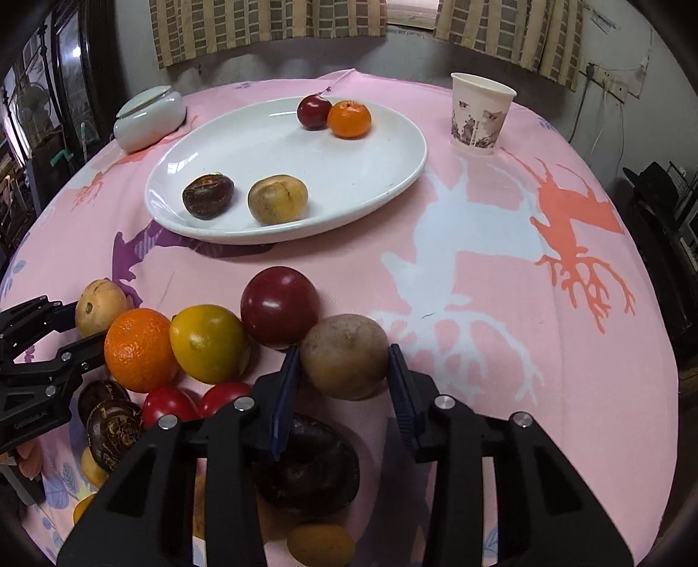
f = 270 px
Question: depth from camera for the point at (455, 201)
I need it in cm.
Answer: I'd estimate 19.5cm.

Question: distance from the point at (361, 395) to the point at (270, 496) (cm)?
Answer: Best guess: 6.1cm.

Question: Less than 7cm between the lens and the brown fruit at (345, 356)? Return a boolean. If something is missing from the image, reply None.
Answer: False

